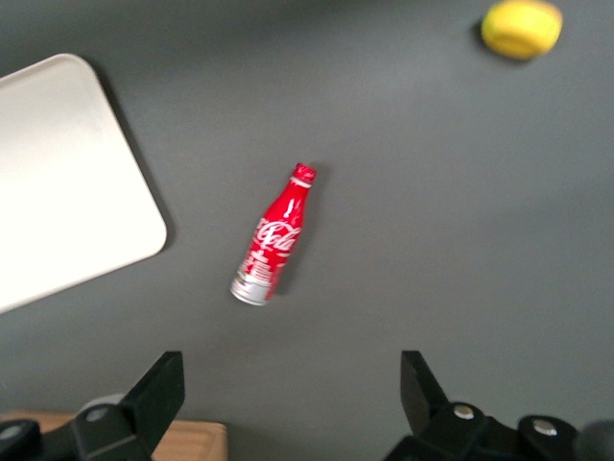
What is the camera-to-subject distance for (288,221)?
17.58 inches

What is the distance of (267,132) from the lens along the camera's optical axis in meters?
0.468

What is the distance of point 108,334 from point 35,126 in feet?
0.966

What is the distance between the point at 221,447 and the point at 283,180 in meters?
0.383

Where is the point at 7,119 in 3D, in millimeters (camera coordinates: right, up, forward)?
(-386, 142, 465)

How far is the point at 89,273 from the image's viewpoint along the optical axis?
19.90 inches

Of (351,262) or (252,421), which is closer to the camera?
(351,262)

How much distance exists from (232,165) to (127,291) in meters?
0.231

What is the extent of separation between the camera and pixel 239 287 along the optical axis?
468 millimetres

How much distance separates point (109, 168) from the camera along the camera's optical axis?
47.7 cm

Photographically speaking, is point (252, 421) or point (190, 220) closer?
point (190, 220)

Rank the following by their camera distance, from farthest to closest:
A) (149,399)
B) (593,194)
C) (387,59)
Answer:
(593,194) > (387,59) > (149,399)

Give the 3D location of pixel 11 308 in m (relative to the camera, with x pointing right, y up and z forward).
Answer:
(-0.425, -0.110, 0.518)

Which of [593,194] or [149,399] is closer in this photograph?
[149,399]

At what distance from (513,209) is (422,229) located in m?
0.123

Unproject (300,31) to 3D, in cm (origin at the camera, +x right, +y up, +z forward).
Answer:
(-1.3, 24.1, 44.4)

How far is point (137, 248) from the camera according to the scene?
1.634 feet

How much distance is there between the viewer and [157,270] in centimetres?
50.5

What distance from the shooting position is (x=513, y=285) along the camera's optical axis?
1.667ft

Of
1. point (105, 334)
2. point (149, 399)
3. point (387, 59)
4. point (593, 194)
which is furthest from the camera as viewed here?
point (105, 334)

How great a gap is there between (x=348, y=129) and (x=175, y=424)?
1.591 feet

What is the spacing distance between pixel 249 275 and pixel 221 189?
0.119 metres

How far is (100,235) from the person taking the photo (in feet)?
1.623
